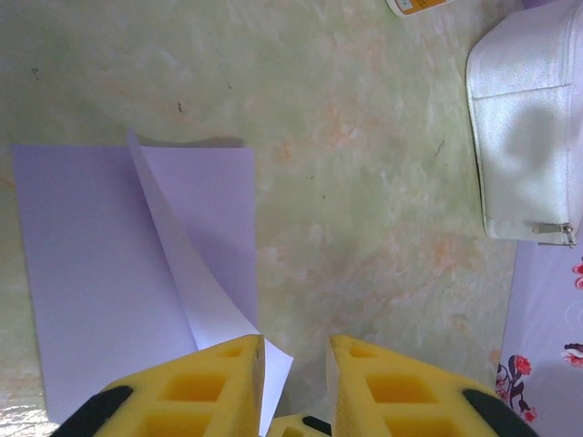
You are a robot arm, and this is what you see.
How much depth separates the sheet @ (92, 255) from the surface at (539, 192), in cm? Leave out the unit.
=> 26.1
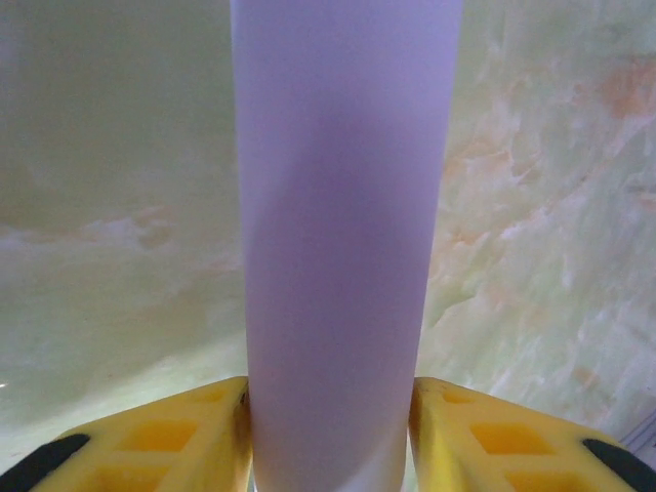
How much depth separates the curved sheet @ (343, 257) from the surface at (496, 270), in cm? Leave out the unit.
=> 12.0
